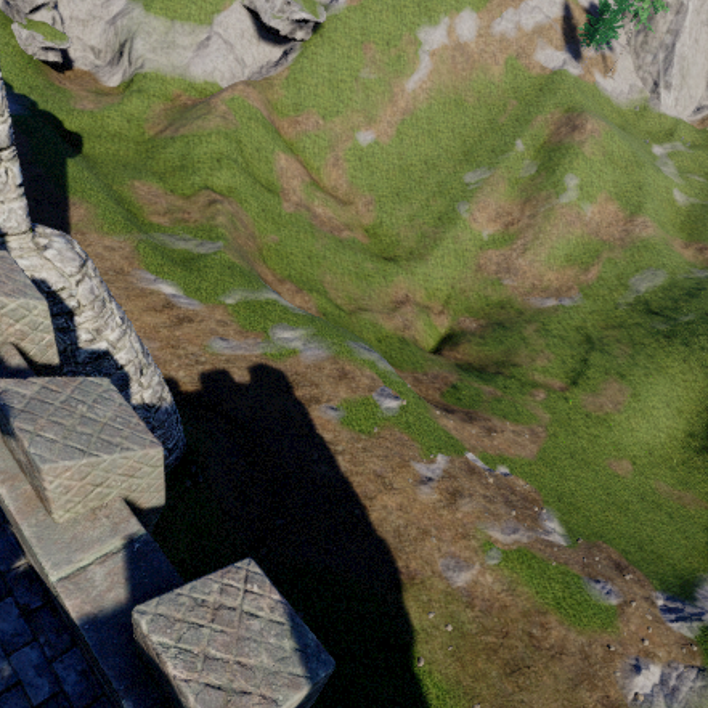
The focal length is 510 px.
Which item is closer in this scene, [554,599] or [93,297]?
[93,297]

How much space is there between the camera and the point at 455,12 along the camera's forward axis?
5740cm

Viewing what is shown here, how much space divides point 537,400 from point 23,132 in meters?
39.6

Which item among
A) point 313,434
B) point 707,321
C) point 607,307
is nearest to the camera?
point 313,434

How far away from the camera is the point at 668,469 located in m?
33.1

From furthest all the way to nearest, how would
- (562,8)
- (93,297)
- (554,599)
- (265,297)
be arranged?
(562,8) → (265,297) → (554,599) → (93,297)

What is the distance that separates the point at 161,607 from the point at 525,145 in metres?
58.5

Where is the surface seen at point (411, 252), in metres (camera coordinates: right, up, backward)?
(5.31, 8.84, -47.63)

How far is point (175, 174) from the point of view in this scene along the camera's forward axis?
4087 centimetres

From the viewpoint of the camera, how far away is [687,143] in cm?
6092

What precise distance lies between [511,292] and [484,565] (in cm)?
3051

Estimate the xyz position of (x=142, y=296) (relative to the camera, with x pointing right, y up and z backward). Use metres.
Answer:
(-11.33, 2.91, -28.34)

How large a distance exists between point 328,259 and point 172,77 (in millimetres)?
22682

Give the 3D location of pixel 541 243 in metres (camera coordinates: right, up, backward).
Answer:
(17.57, 10.00, -48.77)

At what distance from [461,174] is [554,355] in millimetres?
22618

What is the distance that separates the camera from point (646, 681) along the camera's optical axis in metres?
17.8

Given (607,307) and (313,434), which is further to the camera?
(607,307)

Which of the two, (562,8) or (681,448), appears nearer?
(681,448)

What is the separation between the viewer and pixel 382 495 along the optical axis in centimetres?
2208

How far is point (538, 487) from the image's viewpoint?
27.9 m

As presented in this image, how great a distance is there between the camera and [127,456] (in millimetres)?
5464

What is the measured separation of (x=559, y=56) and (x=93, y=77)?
4794 centimetres

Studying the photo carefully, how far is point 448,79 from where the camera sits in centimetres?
5680
